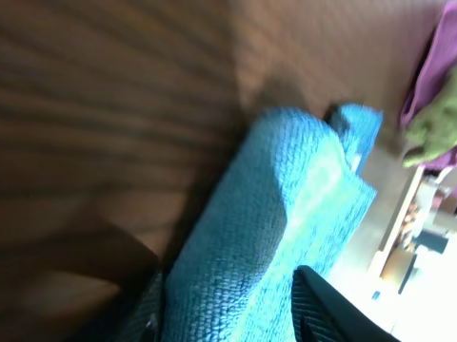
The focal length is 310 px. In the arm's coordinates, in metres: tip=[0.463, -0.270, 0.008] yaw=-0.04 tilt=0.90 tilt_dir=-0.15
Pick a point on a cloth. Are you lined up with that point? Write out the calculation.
Cloth: pixel (452, 122)
Going straight down, the gripper lands at: (218, 280)
Error right in the image ≈ 0.340 m
Error up in the image ≈ -0.040 m (measured in the arm's xy plane; from this camera angle, the point appears above the landing spot)
Image right, in the arm's axes = (cos(yaw), sin(yaw)) = (cos(-0.04), sin(-0.04)) = (0.999, -0.040)
Image up, in the arm's axes = (-sin(yaw), cos(yaw)) = (0.040, 0.999)
Move = error right × image right + error up × image up = 0.340 × (0.999, -0.040) + (-0.040) × (0.040, 0.999) = (0.338, -0.054) m
Target = tip + move = (0.463, -0.270) + (0.338, -0.054) = (0.801, -0.324) m
Distance to move = √(0.338² + (-0.054)²) = 0.342 m
Lined up (within 0.02 m)? 0.342 ≥ 0.02, so no
